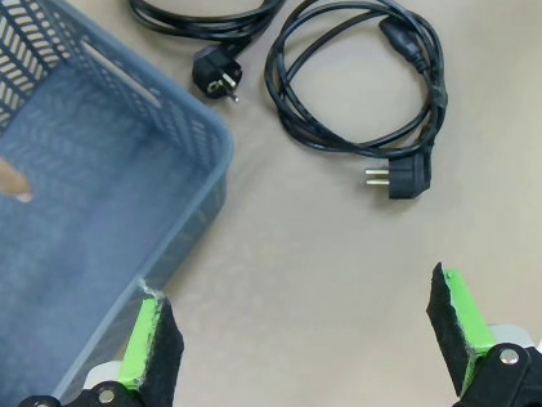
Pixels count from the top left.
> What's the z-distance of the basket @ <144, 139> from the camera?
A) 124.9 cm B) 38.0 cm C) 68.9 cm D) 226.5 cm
B
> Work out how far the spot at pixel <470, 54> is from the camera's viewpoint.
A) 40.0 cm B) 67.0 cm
A
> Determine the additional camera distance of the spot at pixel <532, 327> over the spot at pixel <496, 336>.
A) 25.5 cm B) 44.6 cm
A
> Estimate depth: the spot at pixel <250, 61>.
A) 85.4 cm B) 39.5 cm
B
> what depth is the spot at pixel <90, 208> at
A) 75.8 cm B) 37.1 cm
B
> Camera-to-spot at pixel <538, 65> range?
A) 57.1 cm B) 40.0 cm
B
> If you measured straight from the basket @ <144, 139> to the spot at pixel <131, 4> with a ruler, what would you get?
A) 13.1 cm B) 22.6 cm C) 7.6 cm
A
